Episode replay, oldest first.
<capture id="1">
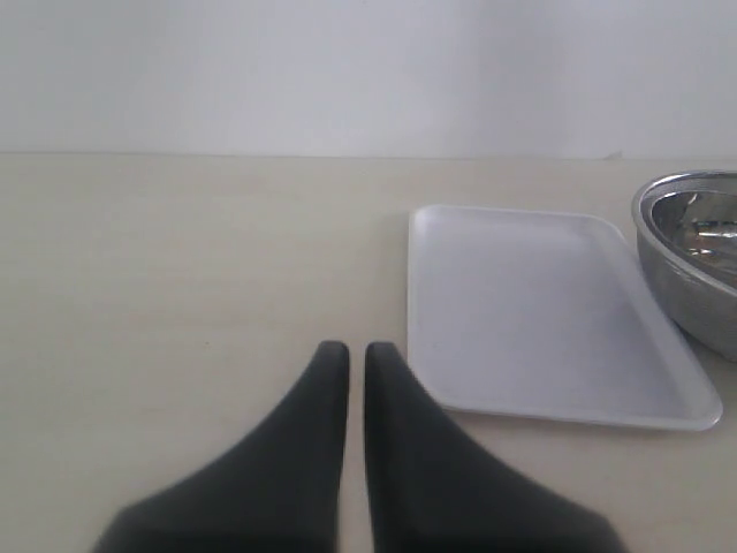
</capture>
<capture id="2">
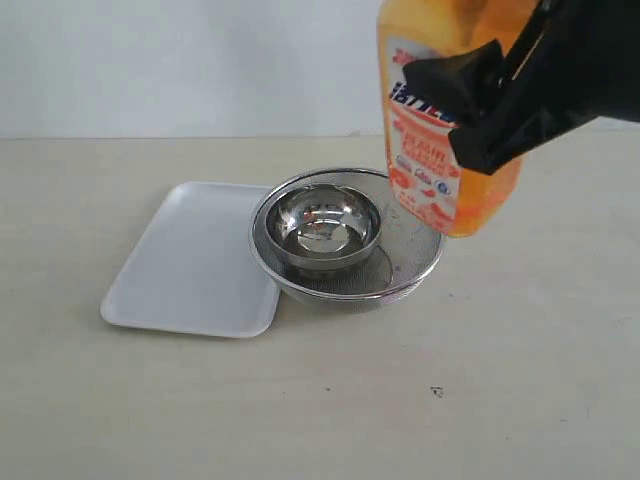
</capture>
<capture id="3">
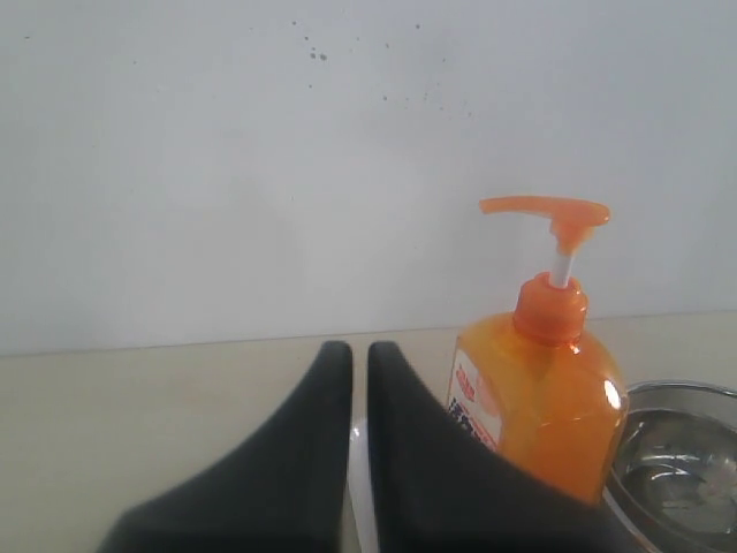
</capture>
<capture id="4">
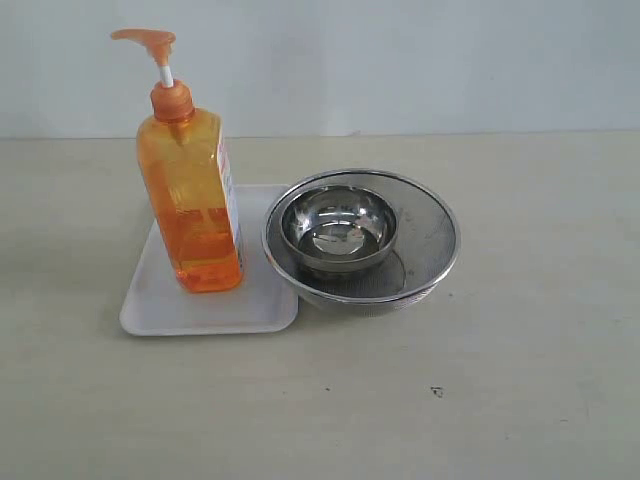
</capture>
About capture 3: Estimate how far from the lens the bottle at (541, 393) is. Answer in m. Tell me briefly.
It's about 0.295 meters away.

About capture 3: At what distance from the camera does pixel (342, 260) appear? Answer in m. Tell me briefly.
0.614 meters or so.

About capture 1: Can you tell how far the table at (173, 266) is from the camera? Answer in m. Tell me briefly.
Close to 0.463 meters.

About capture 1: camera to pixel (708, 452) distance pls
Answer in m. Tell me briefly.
Roughly 0.326 meters from the viewpoint.

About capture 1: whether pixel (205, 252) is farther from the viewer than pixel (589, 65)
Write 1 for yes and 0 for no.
0

